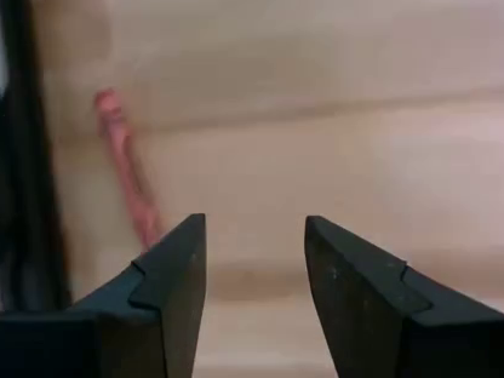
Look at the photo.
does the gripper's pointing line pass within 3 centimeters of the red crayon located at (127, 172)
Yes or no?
No
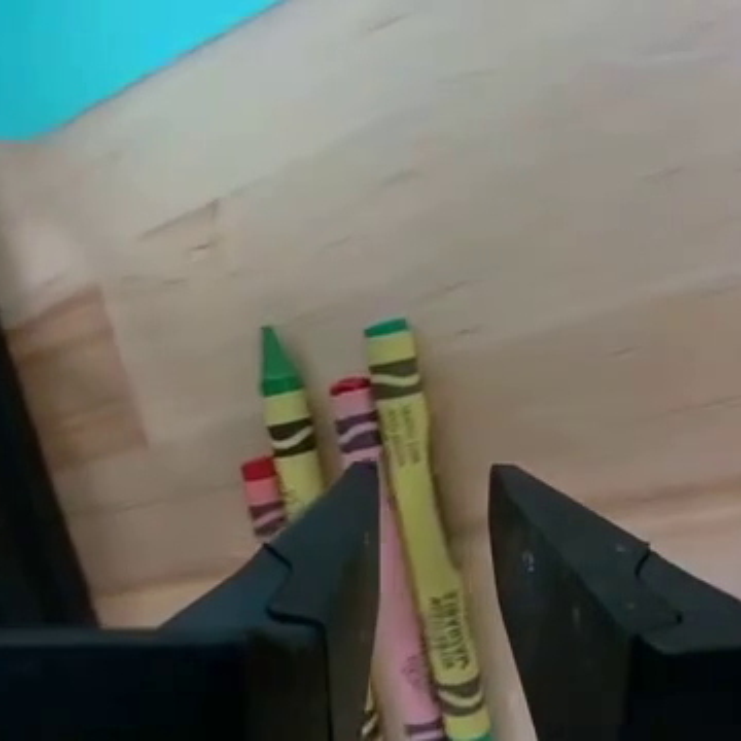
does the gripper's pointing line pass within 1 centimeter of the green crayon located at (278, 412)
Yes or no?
No
